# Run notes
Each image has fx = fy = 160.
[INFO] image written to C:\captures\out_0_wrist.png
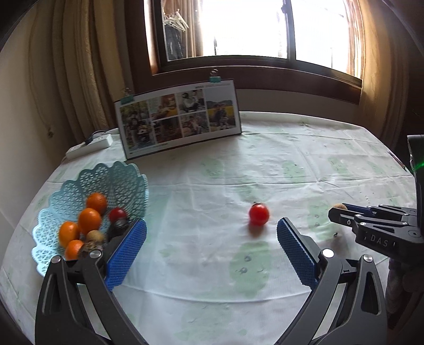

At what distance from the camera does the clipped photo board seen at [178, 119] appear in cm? 35.4 cm
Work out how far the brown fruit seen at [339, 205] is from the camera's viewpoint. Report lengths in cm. 15.9 cm
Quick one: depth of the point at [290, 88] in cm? 64.6 cm
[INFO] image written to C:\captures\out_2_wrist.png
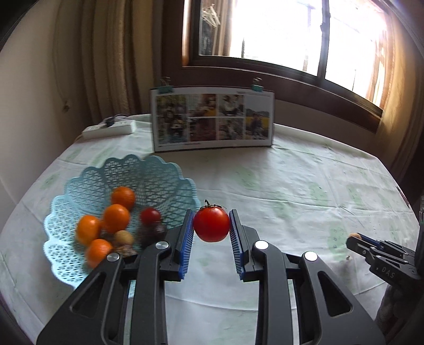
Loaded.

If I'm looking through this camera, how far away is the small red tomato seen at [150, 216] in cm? 19.2 cm
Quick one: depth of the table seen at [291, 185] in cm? 28.5 cm
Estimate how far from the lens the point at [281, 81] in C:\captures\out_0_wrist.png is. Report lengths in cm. 63.3 cm
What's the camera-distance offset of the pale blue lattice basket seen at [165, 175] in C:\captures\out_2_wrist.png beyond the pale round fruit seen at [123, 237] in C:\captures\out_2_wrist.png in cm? 7.1 cm
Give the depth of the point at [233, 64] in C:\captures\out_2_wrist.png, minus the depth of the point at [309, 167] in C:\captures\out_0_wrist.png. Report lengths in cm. 41.1 cm
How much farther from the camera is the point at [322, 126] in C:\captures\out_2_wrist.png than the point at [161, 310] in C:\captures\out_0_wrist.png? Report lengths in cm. 55.2 cm
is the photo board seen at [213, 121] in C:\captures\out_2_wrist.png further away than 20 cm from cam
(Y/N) Y
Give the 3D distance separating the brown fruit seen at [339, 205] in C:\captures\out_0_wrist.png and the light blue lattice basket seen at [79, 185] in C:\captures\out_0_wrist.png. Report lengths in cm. 41.1 cm
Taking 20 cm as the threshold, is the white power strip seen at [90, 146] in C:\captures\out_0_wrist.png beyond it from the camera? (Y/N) Y
